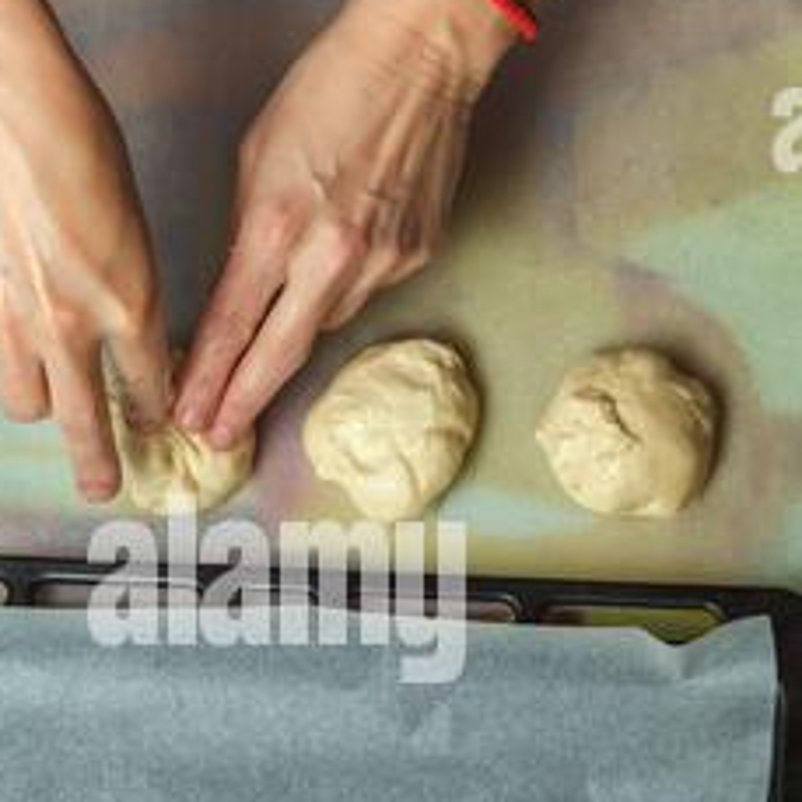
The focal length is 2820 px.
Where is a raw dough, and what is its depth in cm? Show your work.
Pixel: (632, 436)
Edge pixels: (541, 425), (712, 446)
Size in pixels = √((712 - 541)² + (446 - 425)²) = 172 px
True size ≈ 5.8 cm
Distance = focal length × true size / size in pixels = 2820 × 5.8 / 172 = 95.1 cm
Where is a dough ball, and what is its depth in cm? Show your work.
Pixel: (393, 429)
Edge pixels: (348, 495), (450, 348)
Size in pixels = √((450 - 348)² + (495 - 348)²) = 179 px
True size ≈ 6.1 cm
Distance = focal length × true size / size in pixels = 2820 × 6.1 / 179 = 96.1 cm
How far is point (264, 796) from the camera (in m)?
0.938
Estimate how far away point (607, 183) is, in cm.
97.8
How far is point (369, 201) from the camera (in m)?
0.909
